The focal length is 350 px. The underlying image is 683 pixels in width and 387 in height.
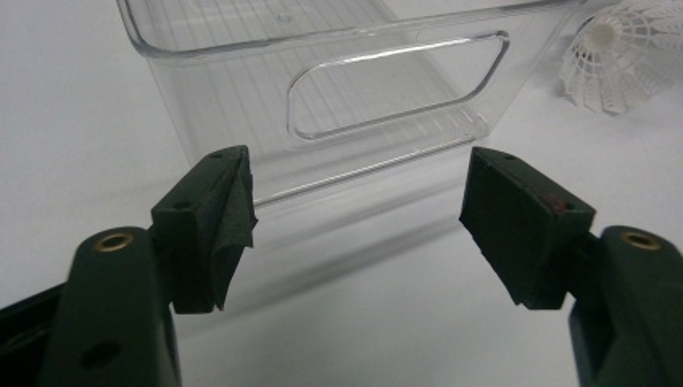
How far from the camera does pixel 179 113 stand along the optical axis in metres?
0.094

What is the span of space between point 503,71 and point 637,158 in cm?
12.1

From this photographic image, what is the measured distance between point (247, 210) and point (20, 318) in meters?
0.051

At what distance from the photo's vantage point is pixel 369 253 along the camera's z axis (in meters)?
0.144

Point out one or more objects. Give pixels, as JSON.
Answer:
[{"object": "clear plastic tray", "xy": [339, 89]}]

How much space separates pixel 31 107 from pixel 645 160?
1.062ft

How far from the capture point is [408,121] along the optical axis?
0.182 meters

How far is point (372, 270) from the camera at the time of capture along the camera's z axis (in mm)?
141

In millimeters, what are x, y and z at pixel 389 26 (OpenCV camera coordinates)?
(14, -46, 96)

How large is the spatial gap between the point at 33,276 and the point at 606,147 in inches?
11.04

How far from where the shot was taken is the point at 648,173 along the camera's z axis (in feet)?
0.634

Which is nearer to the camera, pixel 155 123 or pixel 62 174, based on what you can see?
pixel 62 174

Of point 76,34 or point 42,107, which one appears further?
point 76,34

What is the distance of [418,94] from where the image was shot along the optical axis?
20.3 cm

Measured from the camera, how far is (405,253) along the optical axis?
14.7 centimetres

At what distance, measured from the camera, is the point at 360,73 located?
20.6 cm

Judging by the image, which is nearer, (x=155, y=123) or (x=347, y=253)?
(x=347, y=253)

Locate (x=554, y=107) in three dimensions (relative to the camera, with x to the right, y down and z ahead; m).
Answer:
(0.133, -0.053, 0.215)
